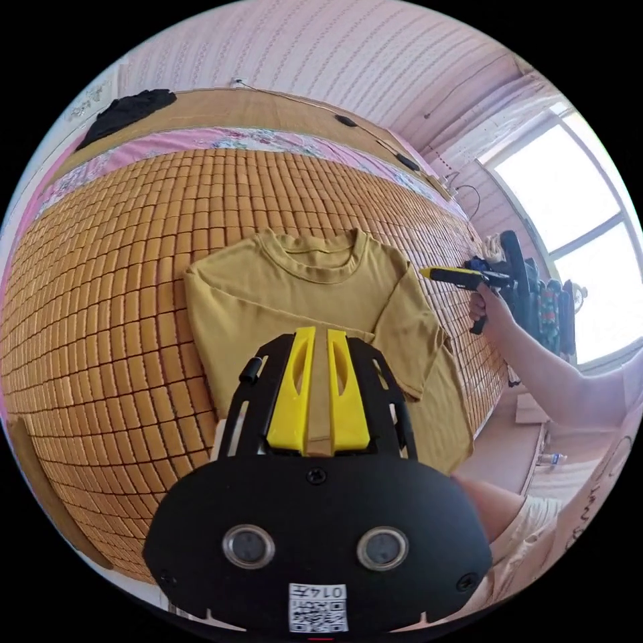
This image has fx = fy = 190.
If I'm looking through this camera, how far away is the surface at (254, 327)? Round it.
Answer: 8 inches.
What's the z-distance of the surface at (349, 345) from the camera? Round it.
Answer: 4 inches.
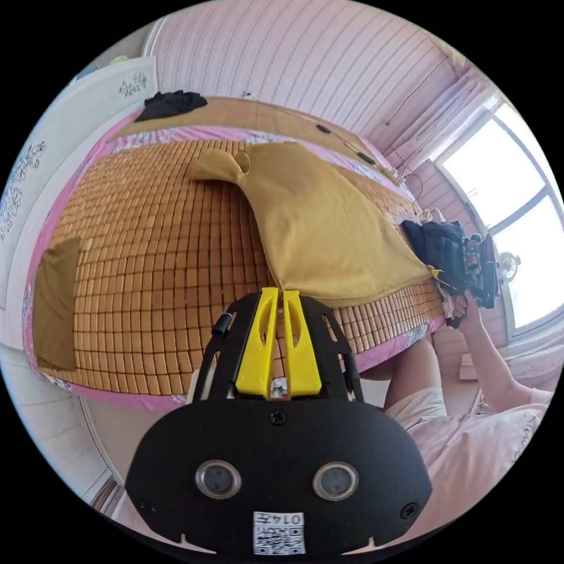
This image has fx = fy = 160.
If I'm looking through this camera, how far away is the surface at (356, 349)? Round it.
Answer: 13 inches.
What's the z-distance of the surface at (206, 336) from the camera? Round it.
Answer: 9 inches.
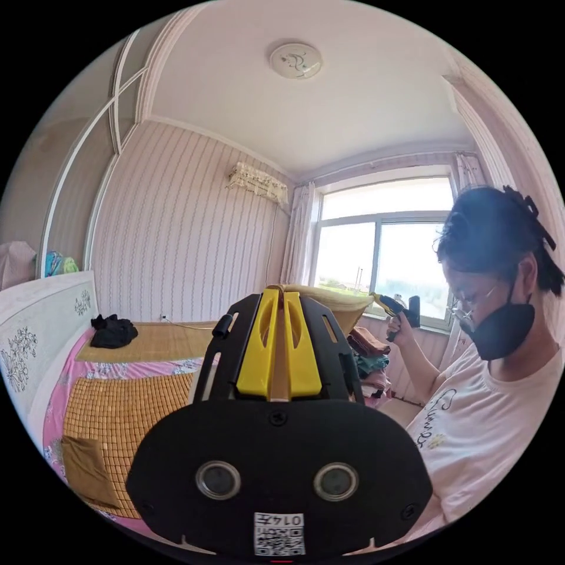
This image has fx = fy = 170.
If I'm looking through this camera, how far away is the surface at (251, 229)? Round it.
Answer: 79 inches.
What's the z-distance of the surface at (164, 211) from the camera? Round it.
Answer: 50 inches.
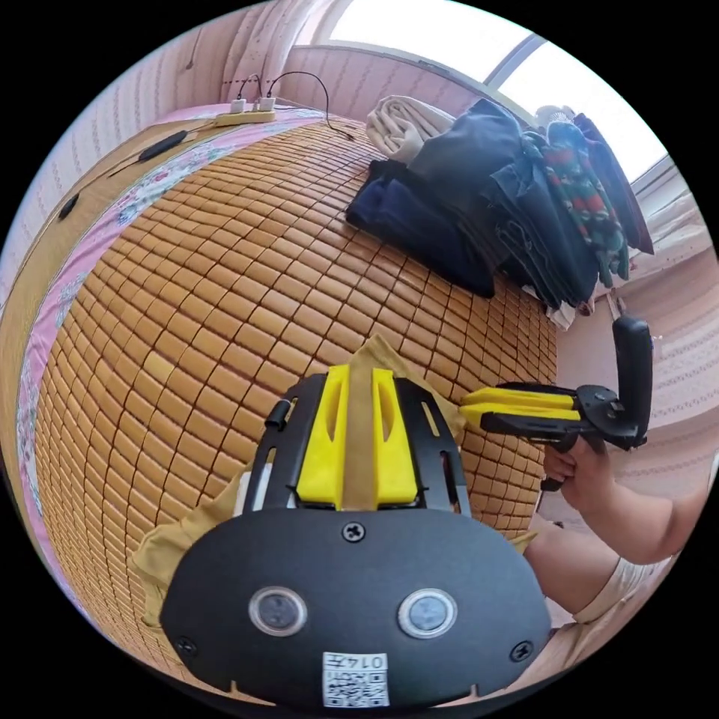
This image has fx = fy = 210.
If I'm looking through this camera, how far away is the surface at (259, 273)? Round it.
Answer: 8 inches.
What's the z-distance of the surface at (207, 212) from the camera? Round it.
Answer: 8 inches.
